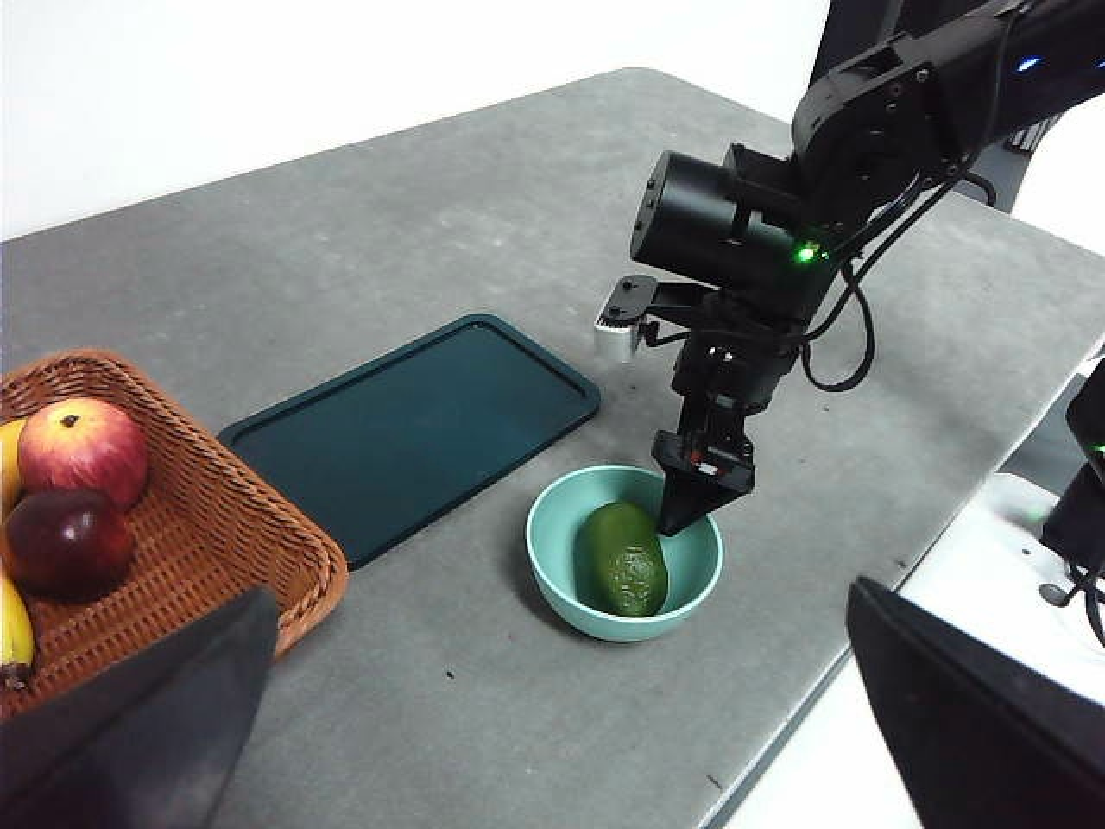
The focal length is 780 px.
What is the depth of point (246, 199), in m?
0.853
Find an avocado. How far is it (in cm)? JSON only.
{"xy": [624, 553], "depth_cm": 48.7}
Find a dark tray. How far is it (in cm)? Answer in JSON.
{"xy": [377, 449], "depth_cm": 58.7}
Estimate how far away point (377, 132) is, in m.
1.005
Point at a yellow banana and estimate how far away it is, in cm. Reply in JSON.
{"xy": [18, 638], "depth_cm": 41.0}
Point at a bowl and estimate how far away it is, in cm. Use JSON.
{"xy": [574, 496], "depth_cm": 52.1}
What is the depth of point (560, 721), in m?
0.449
